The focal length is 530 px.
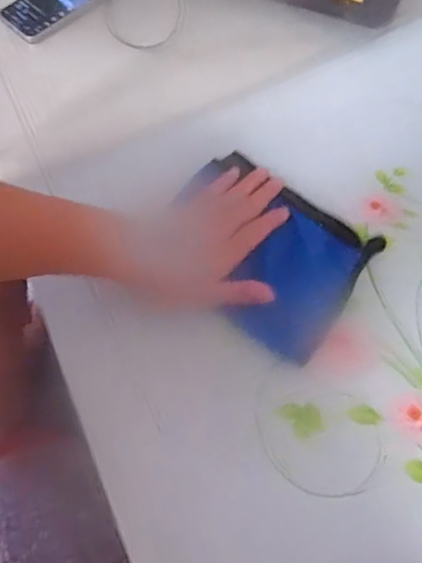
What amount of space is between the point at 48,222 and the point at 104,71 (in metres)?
0.269

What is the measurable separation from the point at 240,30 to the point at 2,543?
0.821m

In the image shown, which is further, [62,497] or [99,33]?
[62,497]

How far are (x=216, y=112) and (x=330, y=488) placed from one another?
392 millimetres

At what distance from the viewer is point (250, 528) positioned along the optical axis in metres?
0.489

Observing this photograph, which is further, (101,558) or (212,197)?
(101,558)

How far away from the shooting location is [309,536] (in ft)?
1.578

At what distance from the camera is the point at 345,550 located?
47.4cm

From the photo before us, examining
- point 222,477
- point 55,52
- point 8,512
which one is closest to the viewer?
point 222,477

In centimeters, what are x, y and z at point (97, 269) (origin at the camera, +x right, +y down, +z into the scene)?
(-9.9, -1.3, 45.6)

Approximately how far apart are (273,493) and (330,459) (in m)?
0.056

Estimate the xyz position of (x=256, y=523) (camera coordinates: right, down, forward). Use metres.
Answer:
(0.035, 0.191, 0.489)

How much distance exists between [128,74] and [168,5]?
0.450 feet

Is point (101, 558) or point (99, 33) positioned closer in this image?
point (99, 33)

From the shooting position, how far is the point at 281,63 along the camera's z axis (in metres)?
0.613

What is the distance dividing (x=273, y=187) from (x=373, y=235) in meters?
0.113

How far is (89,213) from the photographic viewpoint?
0.448 meters

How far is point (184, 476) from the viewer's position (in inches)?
19.69

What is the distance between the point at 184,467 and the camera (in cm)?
50.2

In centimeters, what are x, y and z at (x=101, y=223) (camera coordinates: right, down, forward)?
(-9.6, -5.3, 45.3)

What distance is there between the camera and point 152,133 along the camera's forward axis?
1.957ft

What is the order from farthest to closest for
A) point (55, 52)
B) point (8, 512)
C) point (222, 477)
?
1. point (8, 512)
2. point (55, 52)
3. point (222, 477)

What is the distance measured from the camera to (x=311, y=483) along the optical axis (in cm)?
49.3
